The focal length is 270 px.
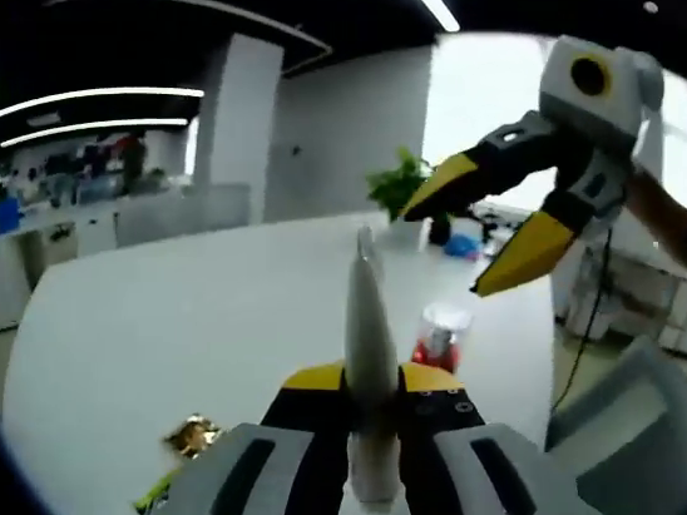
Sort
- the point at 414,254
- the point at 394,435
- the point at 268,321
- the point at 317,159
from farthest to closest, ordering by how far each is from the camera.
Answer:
the point at 317,159
the point at 414,254
the point at 268,321
the point at 394,435

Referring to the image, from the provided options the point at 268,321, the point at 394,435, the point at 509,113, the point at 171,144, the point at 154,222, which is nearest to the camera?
the point at 394,435

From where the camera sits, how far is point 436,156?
7.244 feet

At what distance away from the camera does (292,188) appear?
3.209 meters

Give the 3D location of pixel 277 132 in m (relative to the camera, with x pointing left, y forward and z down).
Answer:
(0.893, 3.167, -1.640)

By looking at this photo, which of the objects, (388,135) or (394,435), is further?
(388,135)

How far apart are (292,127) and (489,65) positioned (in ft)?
7.807

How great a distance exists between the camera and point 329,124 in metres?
2.748

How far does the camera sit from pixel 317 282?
0.621 meters

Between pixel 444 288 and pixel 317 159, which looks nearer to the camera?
pixel 444 288

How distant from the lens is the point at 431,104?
2109mm

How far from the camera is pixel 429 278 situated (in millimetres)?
687

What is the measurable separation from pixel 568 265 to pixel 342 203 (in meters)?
2.352

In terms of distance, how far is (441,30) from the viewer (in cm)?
181.1

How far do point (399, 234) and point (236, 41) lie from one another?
254.2cm

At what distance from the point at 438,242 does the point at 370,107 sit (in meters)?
2.060

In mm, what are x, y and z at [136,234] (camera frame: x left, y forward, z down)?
(1032, 1018, -101)

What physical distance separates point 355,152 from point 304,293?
2.407 m

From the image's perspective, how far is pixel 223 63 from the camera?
190.0cm

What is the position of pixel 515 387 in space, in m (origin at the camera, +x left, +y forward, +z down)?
(-0.243, 0.290, 0.191)

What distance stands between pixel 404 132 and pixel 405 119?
132 mm

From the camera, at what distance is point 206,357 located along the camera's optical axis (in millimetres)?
333

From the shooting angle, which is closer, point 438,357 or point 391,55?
point 438,357
